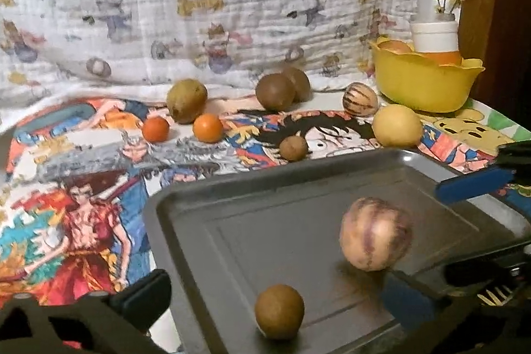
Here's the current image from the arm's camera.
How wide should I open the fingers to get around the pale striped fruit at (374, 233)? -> 46mm
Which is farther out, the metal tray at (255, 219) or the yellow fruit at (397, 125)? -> The yellow fruit
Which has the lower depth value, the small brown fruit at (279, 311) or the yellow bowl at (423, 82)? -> The small brown fruit
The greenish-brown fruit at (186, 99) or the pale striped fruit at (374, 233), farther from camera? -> The greenish-brown fruit
